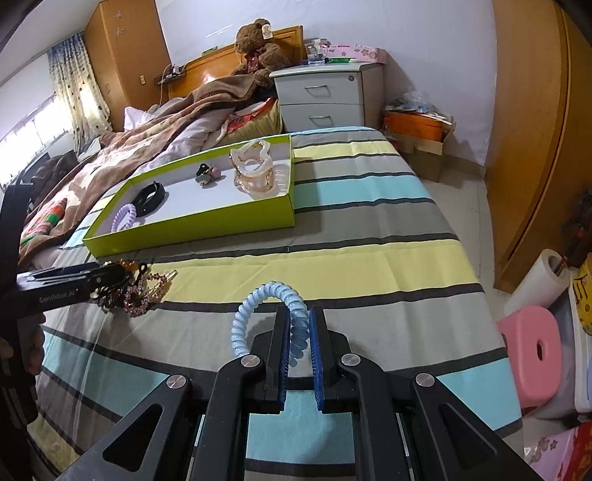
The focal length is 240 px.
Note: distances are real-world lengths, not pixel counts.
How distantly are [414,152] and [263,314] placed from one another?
3.756 ft

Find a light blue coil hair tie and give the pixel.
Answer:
(260, 300)

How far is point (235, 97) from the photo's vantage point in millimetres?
978

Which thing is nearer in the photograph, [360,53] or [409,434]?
[409,434]

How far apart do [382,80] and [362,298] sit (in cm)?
130.4

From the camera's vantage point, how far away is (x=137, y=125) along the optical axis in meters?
1.420

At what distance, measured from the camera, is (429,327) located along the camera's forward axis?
0.125 meters

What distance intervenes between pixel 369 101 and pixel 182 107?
1012mm

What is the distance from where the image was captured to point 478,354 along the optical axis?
0.336ft

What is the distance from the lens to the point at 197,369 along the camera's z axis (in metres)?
0.131

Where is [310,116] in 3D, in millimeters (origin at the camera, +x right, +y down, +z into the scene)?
(60, -545, 952)

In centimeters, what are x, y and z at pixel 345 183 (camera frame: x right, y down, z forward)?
(5.3, -6.1, 25.0)

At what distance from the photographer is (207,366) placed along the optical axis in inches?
5.20

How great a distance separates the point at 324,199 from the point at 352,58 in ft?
3.516

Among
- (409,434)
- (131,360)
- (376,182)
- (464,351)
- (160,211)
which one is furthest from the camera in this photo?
(160,211)

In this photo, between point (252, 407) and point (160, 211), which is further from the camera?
point (160, 211)

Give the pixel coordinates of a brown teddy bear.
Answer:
[260,46]

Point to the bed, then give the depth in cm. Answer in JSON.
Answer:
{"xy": [377, 226], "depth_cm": 19.6}

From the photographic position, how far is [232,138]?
885mm

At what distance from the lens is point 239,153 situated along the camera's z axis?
264mm
